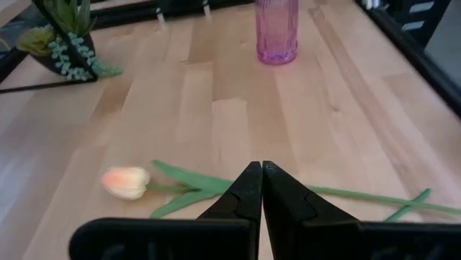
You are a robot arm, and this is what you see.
The orange tulip has a depth from the camera of 0.238 m.
The orange tulip has a width of 0.033 m.
End to end, the orange tulip spans about 0.048 m.
